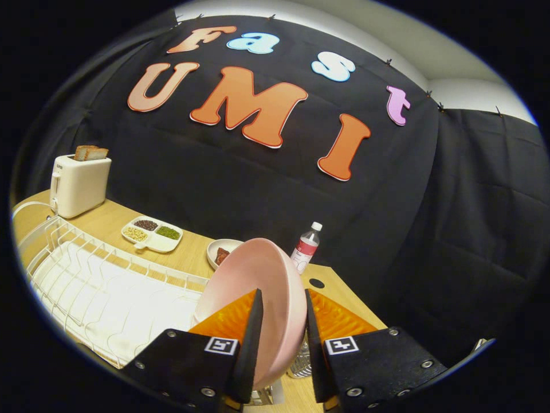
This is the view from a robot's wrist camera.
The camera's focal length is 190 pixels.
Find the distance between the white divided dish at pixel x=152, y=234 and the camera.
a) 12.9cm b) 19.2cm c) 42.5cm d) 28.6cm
c) 42.5cm
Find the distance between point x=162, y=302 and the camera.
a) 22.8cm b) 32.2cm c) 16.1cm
a) 22.8cm
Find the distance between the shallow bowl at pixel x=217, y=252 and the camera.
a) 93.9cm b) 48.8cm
b) 48.8cm
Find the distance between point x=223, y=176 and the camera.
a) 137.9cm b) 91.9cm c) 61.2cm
c) 61.2cm
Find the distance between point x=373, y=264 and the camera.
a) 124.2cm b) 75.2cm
b) 75.2cm
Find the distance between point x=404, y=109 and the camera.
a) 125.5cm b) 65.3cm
b) 65.3cm
